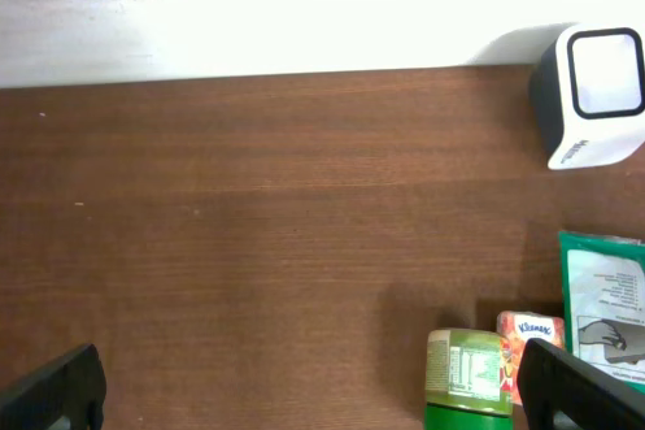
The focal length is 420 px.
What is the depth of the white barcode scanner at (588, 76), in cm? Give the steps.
Physical span ~ 14.0 cm
Opposite edges: (583, 25), (598, 165)
Apparent span = sqrt((598 - 583)**2 + (165 - 25)**2) = 141 px
Depth = focal length * physical span / apparent span = 420 * 14.0 / 141 = 41.7 cm
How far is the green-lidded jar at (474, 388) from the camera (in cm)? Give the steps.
Physical span ~ 6.1 cm
Opposite edges: (426, 387), (509, 390)
Apparent span = sqrt((509 - 426)**2 + (390 - 387)**2) = 83 px
Depth = focal length * physical span / apparent span = 420 * 6.1 / 83 = 30.9 cm
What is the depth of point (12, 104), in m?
0.489
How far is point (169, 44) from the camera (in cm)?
44.8
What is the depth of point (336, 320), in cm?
40.0
